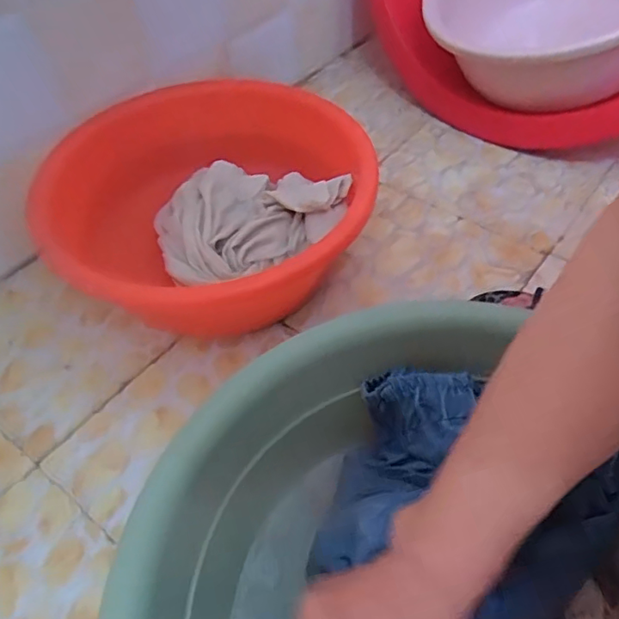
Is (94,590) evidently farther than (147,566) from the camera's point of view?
Yes

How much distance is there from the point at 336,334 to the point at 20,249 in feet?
1.601

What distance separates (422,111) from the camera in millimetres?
935

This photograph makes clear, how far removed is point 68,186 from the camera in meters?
0.698

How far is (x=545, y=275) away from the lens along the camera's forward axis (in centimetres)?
70.3

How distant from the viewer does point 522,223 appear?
2.507 feet

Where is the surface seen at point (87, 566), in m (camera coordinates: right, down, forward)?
(-0.203, 0.235, 0.504)

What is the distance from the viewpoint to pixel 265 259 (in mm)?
629

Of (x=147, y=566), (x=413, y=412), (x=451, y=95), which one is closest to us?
(x=147, y=566)

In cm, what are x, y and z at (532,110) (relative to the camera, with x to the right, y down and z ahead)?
(34.0, -30.3, 83.3)

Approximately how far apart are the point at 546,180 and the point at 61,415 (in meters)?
0.724

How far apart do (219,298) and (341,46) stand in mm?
697

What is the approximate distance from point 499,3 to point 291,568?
901mm

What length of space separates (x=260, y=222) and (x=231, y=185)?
78 mm

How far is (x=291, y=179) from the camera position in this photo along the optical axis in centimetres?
68.5

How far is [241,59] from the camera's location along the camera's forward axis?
36.25 inches

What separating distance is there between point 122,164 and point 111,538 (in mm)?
463

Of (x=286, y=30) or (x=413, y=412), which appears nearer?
(x=413, y=412)

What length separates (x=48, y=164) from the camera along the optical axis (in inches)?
26.49

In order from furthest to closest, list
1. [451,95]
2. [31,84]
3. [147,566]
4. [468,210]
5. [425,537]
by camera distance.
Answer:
[451,95], [468,210], [31,84], [147,566], [425,537]

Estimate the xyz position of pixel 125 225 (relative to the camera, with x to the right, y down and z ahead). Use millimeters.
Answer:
(-246, -112, 744)

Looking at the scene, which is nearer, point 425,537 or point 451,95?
point 425,537

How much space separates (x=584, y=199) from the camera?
31.05 inches
